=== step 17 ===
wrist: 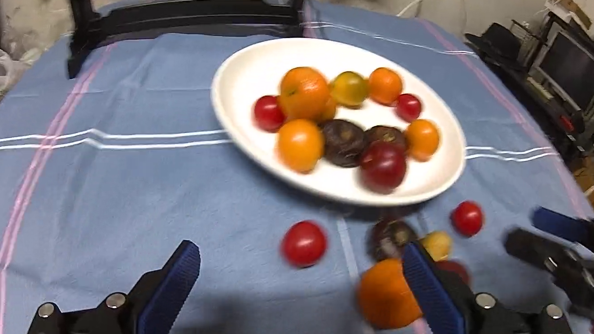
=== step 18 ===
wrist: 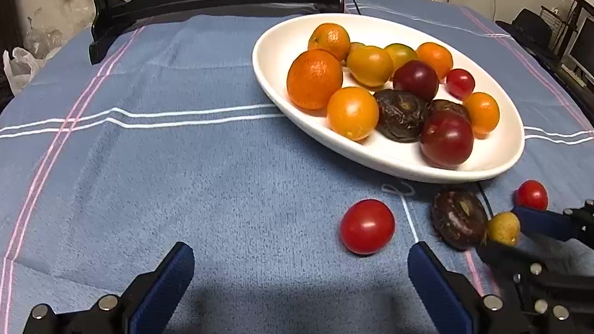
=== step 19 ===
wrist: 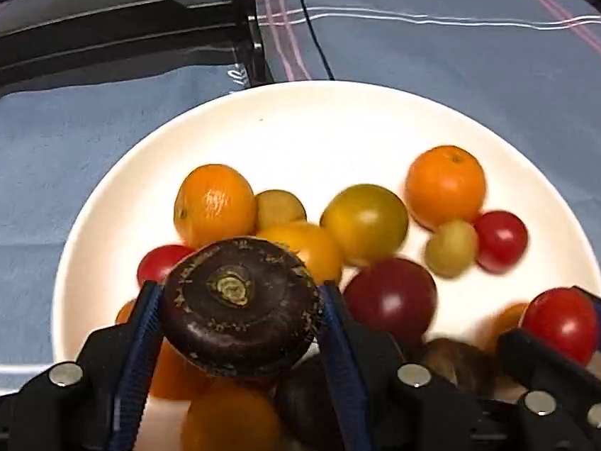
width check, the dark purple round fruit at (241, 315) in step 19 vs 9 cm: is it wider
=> Nope
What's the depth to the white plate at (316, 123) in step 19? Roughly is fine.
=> Roughly 25 cm
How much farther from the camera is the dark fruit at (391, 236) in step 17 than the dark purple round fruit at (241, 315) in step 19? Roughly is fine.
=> 7 cm
